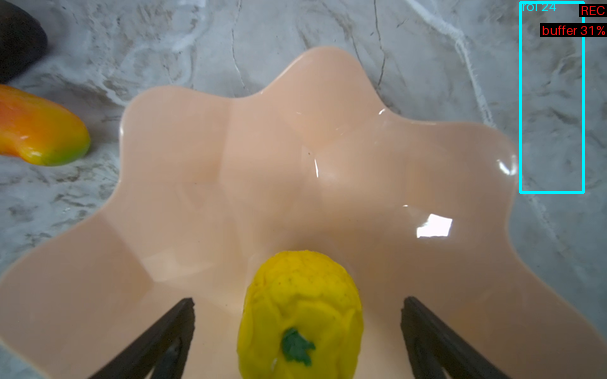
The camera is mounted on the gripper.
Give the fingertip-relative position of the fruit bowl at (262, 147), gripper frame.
22 mm to the left, 46 mm up, 72 mm forward
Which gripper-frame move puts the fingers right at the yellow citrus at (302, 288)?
2 mm to the right, 8 mm up, 3 mm forward
